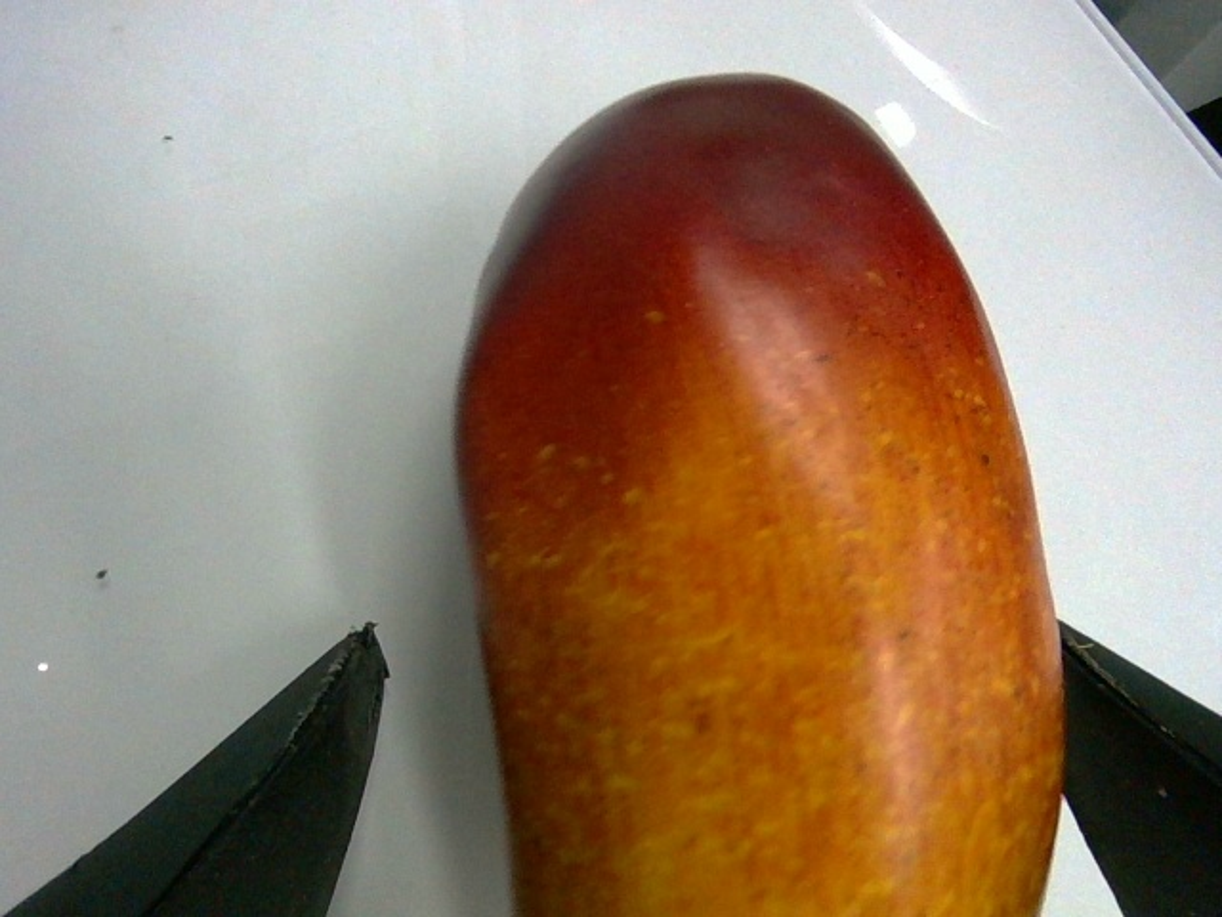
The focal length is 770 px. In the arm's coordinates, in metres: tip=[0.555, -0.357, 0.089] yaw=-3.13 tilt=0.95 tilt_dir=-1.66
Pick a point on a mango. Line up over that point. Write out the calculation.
Mango: at (764, 537)
Going straight down, the gripper lands at: (697, 647)
Error right in the image: about -0.003 m
Error up in the image: about 0.001 m
Image right, in the arm's axes = (cos(yaw), sin(yaw)) = (cos(-3.13), sin(-3.13)) = (-1.000, -0.012)
Image up, in the arm's axes = (-sin(yaw), cos(yaw)) = (0.012, -1.000)
Move = error right * image right + error up * image up = -0.003 * (-1.000, -0.012) + 0.001 * (0.012, -1.000) = (0.003, -0.001) m
New position = tip + move = (0.555, -0.357) + (0.003, -0.001) = (0.558, -0.358) m
Distance to move = sqrt(0.003^2 + (-0.001)^2) = 0.003 m
Lined up before the move (within 0.02 m)? 0.003 < 0.02, so yes
